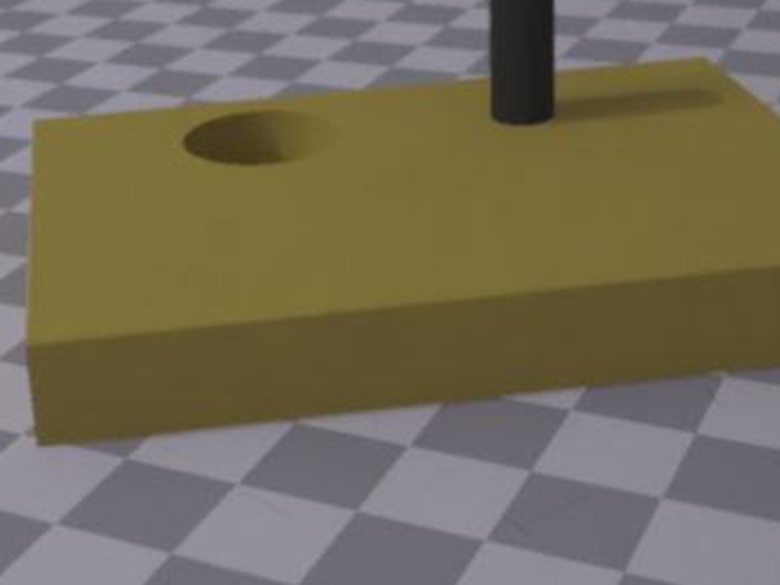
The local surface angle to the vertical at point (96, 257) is 90 deg.
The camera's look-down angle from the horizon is 25 deg.
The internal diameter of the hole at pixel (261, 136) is 35 mm.
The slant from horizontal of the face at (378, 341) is 90 deg.
